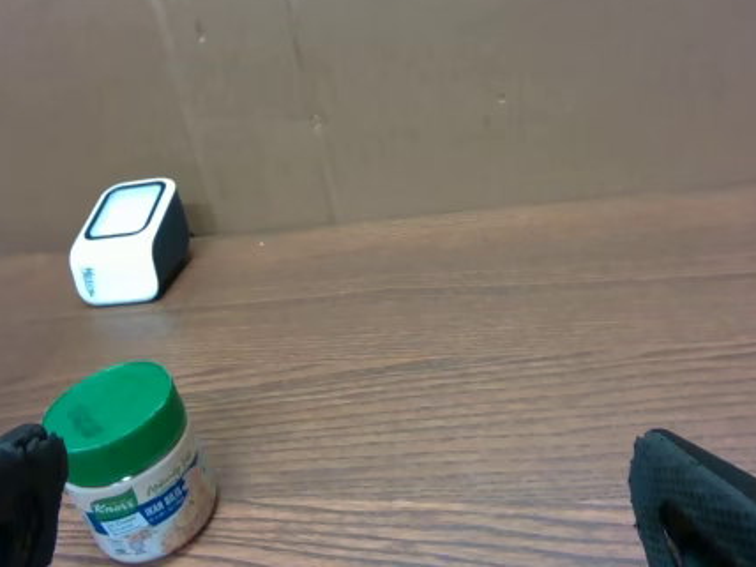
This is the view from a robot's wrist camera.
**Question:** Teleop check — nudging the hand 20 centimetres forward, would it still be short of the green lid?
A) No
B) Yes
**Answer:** A

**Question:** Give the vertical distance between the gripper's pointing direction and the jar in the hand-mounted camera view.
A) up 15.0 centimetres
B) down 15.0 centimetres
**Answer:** B

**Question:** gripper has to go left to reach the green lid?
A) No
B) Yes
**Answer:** B

